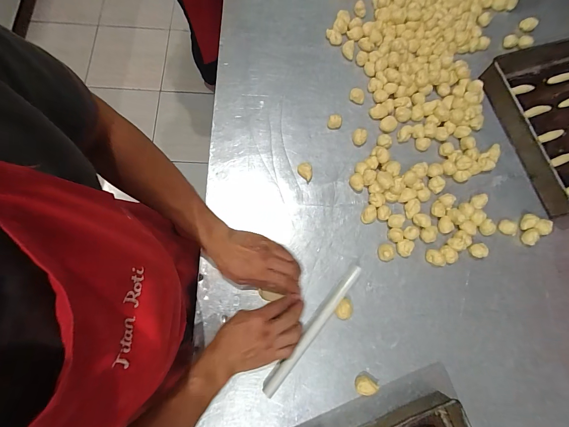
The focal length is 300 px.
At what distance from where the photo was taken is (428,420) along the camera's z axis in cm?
51.3

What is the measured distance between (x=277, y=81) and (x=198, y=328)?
0.531 meters

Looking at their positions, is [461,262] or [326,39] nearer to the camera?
[461,262]

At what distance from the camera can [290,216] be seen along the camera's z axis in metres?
0.600

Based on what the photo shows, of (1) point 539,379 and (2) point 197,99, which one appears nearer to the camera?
(1) point 539,379

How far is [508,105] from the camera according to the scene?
0.641 meters

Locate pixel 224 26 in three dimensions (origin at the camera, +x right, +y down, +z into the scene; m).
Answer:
(-0.139, -0.435, 0.701)

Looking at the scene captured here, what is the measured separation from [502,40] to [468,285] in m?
0.595

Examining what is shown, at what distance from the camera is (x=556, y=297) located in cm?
57.0

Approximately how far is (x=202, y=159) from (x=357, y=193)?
1.124 m

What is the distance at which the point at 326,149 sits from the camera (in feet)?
2.083

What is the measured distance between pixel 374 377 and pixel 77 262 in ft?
1.630

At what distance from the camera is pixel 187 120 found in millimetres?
1634

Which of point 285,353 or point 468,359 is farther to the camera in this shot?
point 468,359

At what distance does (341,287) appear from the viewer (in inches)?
21.96

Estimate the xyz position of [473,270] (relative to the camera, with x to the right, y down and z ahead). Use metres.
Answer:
(0.366, 0.111, 0.582)

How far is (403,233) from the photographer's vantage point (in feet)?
1.901

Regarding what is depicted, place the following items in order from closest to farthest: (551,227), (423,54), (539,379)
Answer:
(539,379) → (551,227) → (423,54)

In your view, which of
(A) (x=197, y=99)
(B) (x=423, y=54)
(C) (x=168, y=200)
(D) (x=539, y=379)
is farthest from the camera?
(A) (x=197, y=99)

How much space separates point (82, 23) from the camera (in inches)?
70.11

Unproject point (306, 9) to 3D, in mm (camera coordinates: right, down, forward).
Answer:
(54, -494, 727)

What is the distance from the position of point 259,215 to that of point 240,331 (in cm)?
22.4

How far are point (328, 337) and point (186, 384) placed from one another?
0.820 feet
